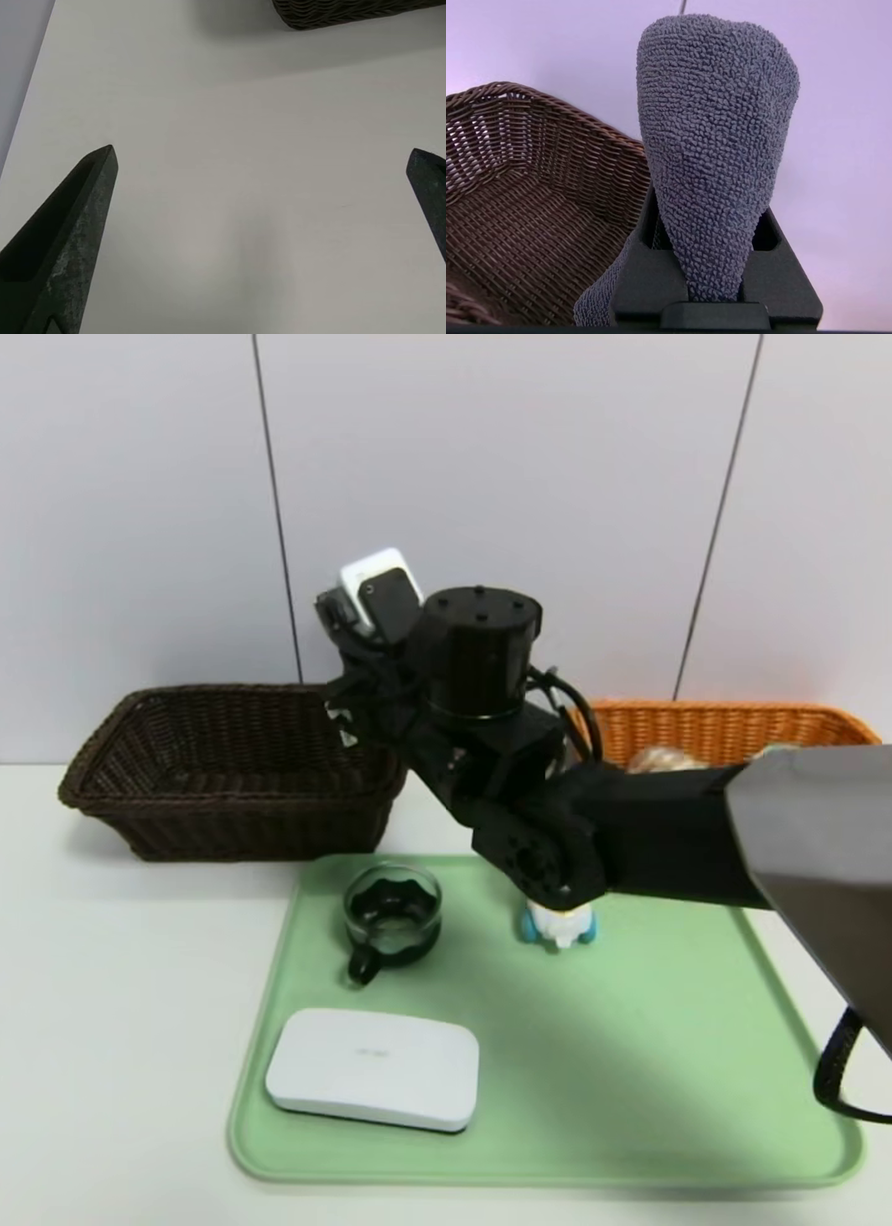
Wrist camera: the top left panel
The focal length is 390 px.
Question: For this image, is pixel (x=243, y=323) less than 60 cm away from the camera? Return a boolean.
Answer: True

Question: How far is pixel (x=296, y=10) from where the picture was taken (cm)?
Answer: About 31.8 cm

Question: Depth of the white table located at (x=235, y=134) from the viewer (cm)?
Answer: About 30.8 cm

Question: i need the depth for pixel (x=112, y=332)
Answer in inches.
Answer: About 9.9 in

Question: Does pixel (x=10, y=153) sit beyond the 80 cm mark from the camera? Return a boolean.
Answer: False

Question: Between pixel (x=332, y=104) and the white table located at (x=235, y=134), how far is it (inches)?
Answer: About 3.1 in

